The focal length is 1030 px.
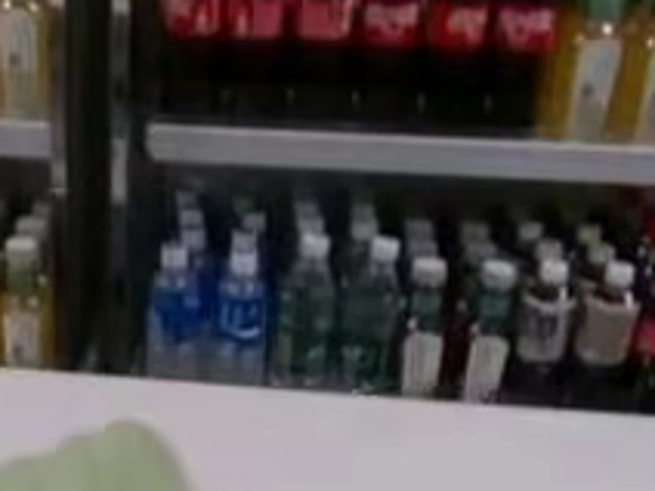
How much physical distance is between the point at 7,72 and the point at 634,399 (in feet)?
2.750

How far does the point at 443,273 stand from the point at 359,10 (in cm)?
31.4

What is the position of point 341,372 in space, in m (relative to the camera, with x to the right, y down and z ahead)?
(0.014, 0.157, 1.268)

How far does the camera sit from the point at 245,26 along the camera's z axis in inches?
45.49

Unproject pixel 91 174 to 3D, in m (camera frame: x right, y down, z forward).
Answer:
(-0.257, -0.077, 1.101)

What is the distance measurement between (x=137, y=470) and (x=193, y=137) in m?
0.784

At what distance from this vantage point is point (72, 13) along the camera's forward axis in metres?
1.029

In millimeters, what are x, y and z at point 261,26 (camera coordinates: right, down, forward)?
(-78, -237, 1159)

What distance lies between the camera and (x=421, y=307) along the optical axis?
124.4 cm

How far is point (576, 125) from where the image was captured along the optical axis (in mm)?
1211

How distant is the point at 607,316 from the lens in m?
1.254

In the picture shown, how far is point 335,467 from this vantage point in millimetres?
414

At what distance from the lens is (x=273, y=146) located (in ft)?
3.791

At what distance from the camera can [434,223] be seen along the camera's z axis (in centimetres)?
142.0

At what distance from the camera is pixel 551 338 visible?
1.255 m

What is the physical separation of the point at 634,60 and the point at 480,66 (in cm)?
16.1

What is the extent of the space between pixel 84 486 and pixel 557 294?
0.936 m
